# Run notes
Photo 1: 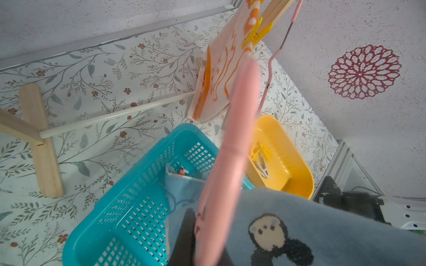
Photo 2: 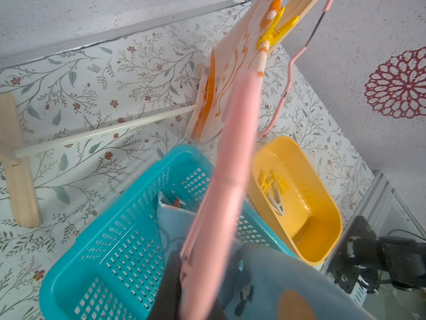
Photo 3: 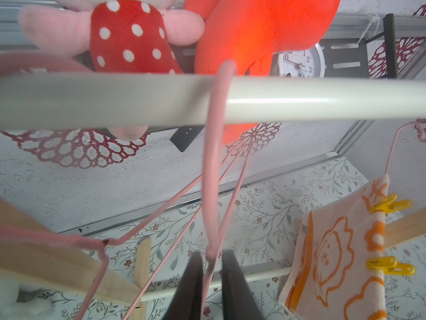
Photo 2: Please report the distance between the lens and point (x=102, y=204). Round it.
Approx. 30 cm
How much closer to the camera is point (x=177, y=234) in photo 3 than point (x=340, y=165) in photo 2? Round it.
15 cm
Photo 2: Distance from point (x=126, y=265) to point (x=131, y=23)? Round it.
Approx. 53 cm
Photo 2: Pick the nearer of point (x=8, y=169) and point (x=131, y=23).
Point (x=8, y=169)
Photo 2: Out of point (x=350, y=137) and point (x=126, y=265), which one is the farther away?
Point (x=350, y=137)
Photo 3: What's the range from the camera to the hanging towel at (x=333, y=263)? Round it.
Approx. 33 cm
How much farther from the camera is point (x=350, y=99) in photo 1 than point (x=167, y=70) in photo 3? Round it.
41 cm
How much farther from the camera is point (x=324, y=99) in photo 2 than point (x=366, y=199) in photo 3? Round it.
38 cm
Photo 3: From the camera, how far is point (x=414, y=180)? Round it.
Approx. 56 cm
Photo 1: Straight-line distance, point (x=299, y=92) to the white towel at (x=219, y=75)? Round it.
Approx. 47 cm
